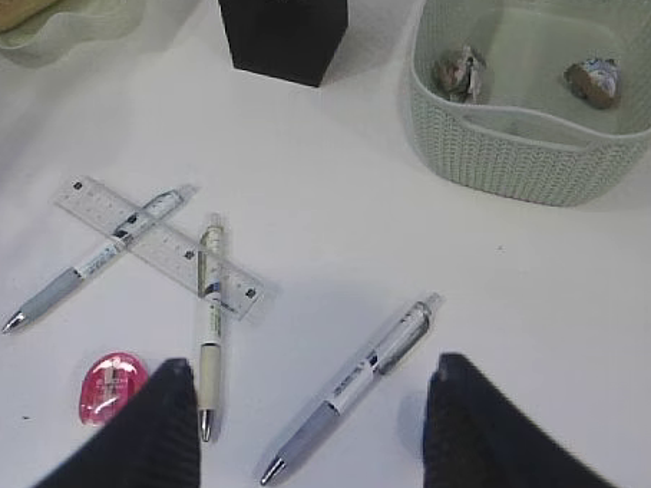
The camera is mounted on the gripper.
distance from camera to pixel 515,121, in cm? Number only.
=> 39.4
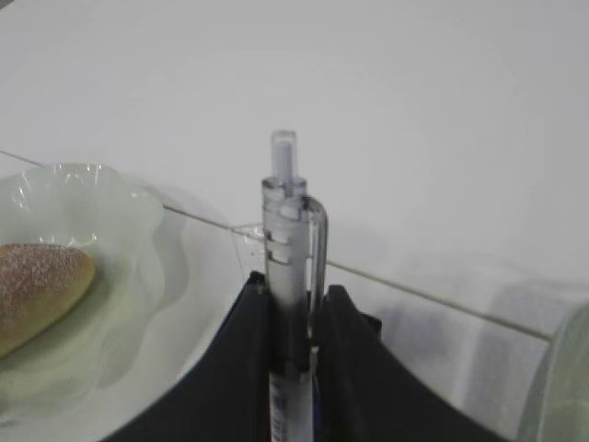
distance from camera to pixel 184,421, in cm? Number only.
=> 6.3
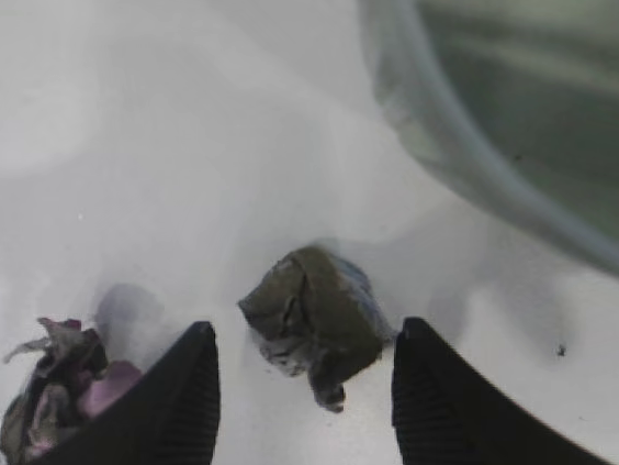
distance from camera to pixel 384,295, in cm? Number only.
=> 14.1
